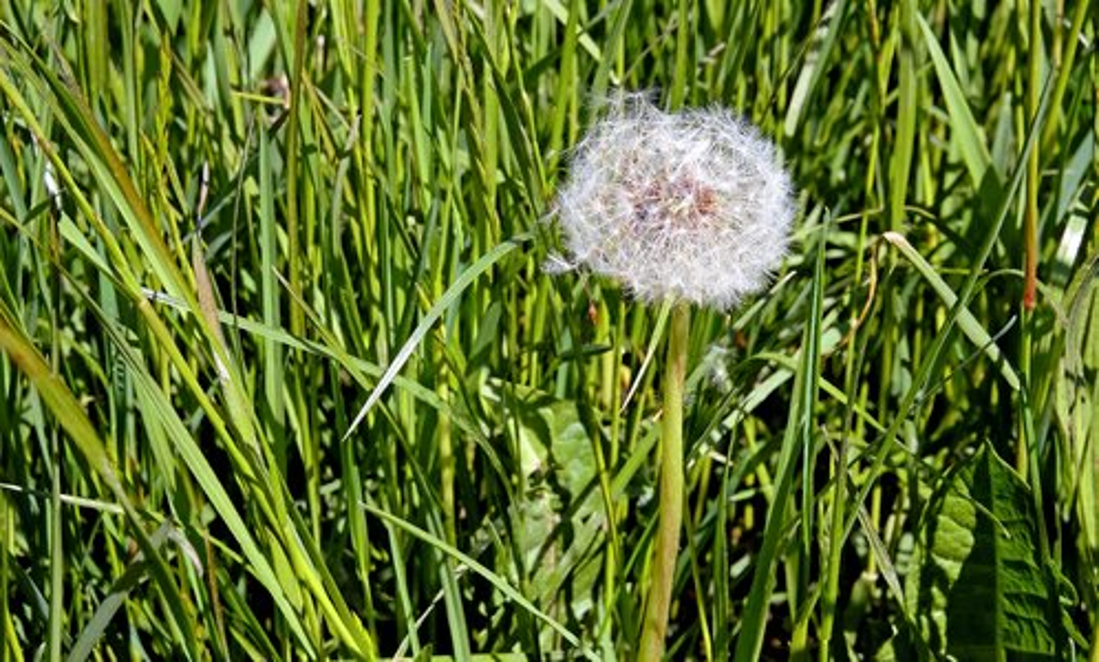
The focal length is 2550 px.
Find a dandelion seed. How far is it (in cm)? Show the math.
Pixel: (676, 204)
Edges: (568, 179), (788, 230)
Size in the image = sqrt((788 - 568)**2 + (230 - 179)**2) = 226 px
Actual size ~ 4.2 cm
Distance from the camera = focal length * actual size / size in the image = 2550 * 4.2 / 226 = 47.4 cm
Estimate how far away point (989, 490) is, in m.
0.51
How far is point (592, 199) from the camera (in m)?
0.48
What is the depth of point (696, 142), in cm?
47.7
